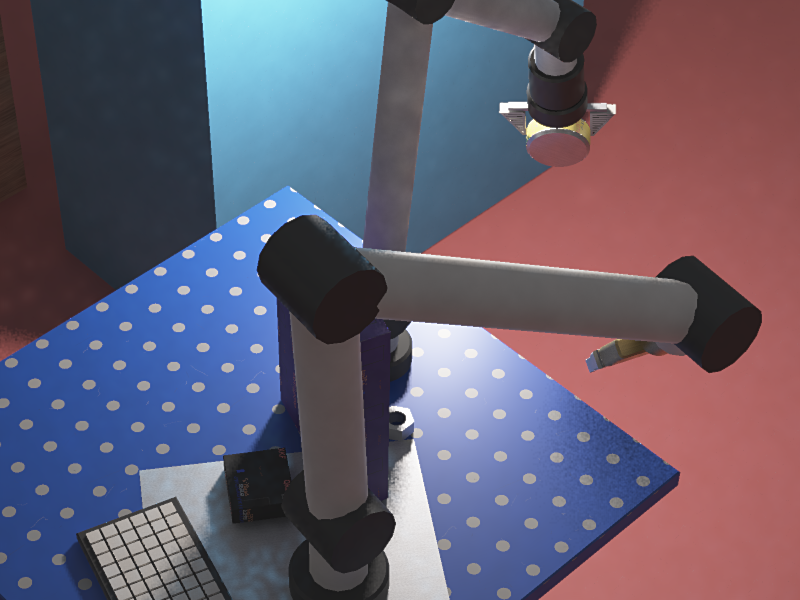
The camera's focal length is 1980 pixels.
Q: At what distance from the camera does the box at x=256, y=484 appear? Give it in m. Round it. Answer in a sentence.
A: The distance from the camera to the box at x=256, y=484 comes out to 2.4m.
Q: I'd like to know the distance between the box at x=256, y=484 and the nut at x=402, y=418. Give it in m. Round it. Answer in a sentence.
A: The straight-line distance between the box at x=256, y=484 and the nut at x=402, y=418 is 0.2m.
Q: What is the depth value of the can at x=558, y=143? Give it in m. Round it. Answer in a sentence.
A: Seen from the camera, the can at x=558, y=143 lies at a depth of 2.6m.
Q: What's the 3D distance the can at x=558, y=143 to the surface at x=750, y=118? Give it in m. Round it. Answer in a sentence.
A: The straight-line distance between the can at x=558, y=143 and the surface at x=750, y=118 is 1.5m.
Q: between the nut at x=402, y=418 and the surface at x=771, y=553 which is further from camera
Answer in a sentence.
A: Of the nut at x=402, y=418 and the surface at x=771, y=553, the one with the larger depth is the surface at x=771, y=553.
Q: Estimate how far from the lens the surface at x=511, y=287 is. Give it in m. Round it. Answer in a sentence.
A: The surface at x=511, y=287 sits 2.0m from the camera.
Q: Is the surface at x=489, y=468 in excess of 4m from the lens?
A: Nope.
